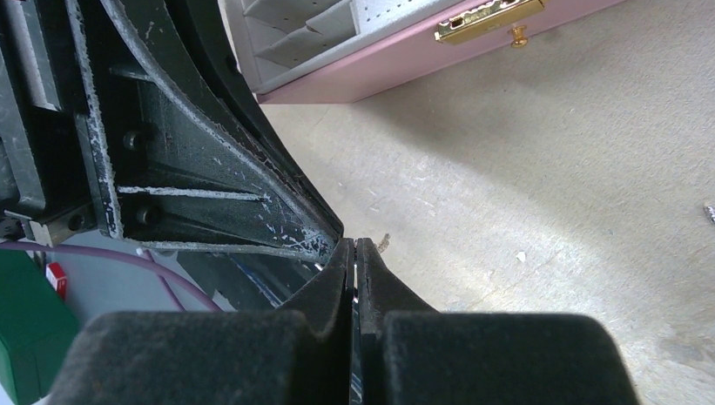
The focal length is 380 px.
> What depth would a depth sensor at the camera report for the point at (365, 178)?
10.1 in
> Give me the range from the camera to the point at (63, 54).
4.2 in
> Which object, the point at (327, 185) or the point at (482, 118), has more distance to the camera?
the point at (327, 185)
